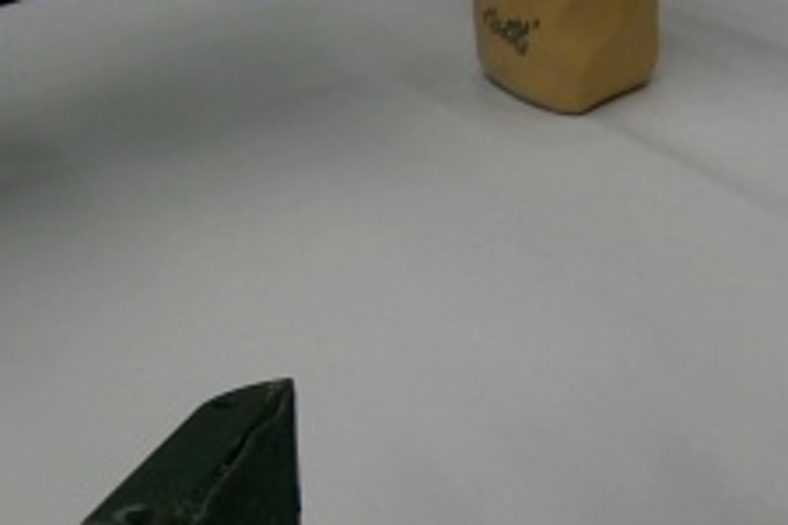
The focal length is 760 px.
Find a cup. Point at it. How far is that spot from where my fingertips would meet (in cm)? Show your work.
Where the fingertips would meet: pixel (535, 415), depth ~ 11.2 cm
Cup: pixel (569, 22), depth ~ 30.1 cm
Ahead = object depth - fingertip depth = 30.1 - 11.2 = 18.9 cm
Right of the fingertips ~ 2.8 cm
Down from the fingertips ~ -14.4 cm
Straight-line distance = sqrt(ahead**2 + right**2 + down**2) = sqrt(18.9**2 + 2.8**2 + (-14.4)**2) = 23.9 cm
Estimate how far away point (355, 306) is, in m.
0.26
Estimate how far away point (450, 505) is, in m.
0.20
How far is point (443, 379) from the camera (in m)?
0.23
